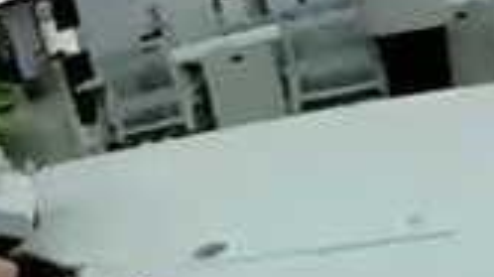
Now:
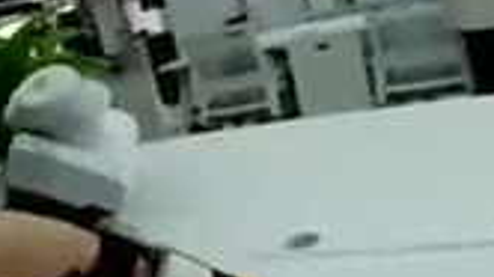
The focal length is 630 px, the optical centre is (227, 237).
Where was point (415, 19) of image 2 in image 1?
[327, 26]
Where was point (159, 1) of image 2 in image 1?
[74, 21]
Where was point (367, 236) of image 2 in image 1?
[280, 242]
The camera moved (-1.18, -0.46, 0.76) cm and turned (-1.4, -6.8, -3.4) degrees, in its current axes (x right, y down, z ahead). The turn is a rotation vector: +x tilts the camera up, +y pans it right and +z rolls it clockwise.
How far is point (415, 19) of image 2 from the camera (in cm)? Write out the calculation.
Same point in image 1: (327, 26)
Lens distortion: too large to triangulate
Depth ~ 293.9 cm
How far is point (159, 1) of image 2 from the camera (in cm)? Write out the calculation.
Same point in image 1: (74, 21)
Lens distortion: too large to triangulate
Depth ~ 552.2 cm
